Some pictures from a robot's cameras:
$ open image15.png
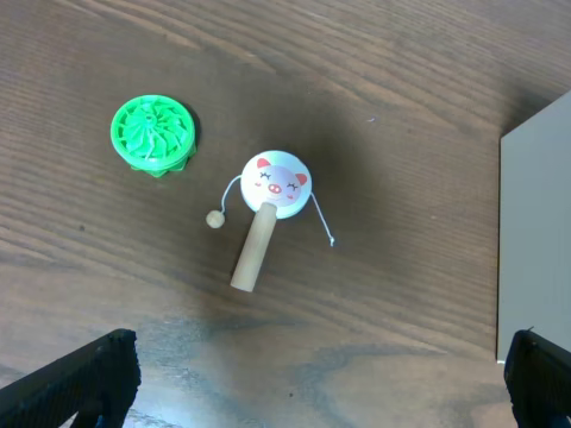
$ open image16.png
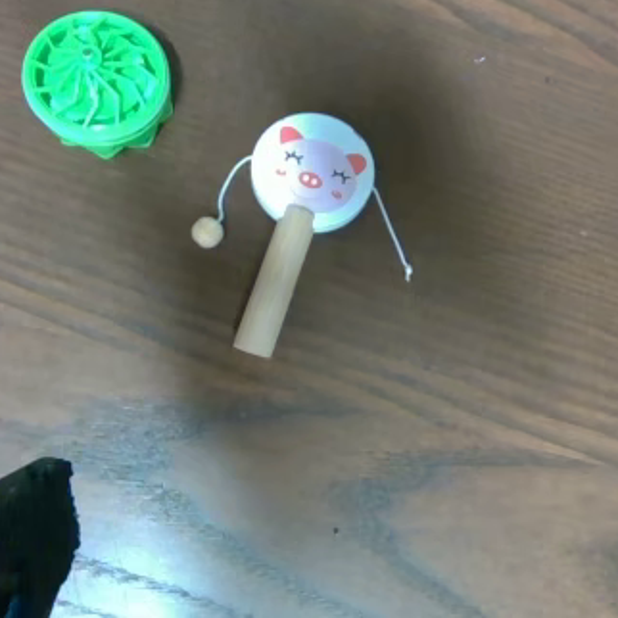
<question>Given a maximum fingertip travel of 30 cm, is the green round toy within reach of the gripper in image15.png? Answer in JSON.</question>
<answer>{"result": true}</answer>
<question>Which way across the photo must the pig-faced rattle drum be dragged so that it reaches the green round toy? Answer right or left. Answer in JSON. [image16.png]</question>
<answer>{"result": "left"}</answer>
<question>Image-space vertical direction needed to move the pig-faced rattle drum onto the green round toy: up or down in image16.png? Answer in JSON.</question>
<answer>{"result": "up"}</answer>
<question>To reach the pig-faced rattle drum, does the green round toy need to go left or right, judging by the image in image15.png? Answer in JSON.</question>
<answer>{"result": "right"}</answer>
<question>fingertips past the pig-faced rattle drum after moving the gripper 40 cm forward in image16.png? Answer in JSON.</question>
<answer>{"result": true}</answer>
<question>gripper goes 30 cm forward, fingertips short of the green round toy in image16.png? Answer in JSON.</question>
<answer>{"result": false}</answer>
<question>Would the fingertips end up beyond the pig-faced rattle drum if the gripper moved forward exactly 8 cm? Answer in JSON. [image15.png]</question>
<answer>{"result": false}</answer>
